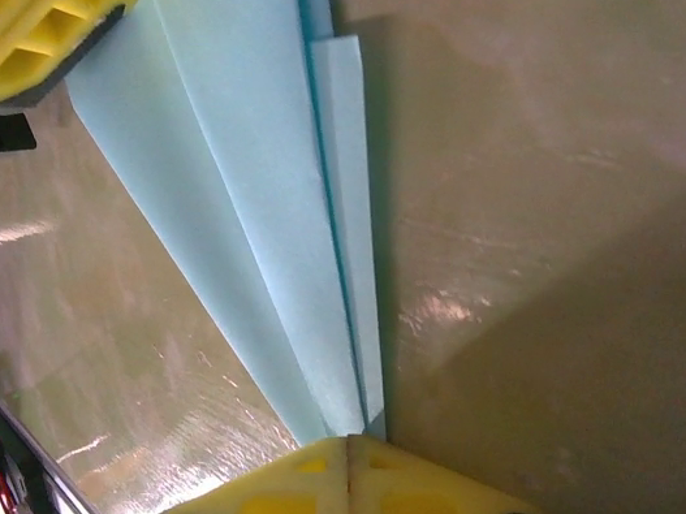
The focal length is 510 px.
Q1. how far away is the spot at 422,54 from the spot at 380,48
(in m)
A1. ~0.007 m

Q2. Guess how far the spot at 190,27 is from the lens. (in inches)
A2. ~3.5 in

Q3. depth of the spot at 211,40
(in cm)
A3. ~8.7 cm

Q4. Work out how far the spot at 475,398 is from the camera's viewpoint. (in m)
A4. ~0.073 m

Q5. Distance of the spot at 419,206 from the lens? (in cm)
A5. ~7.2 cm

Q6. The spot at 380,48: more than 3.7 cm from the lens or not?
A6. Yes

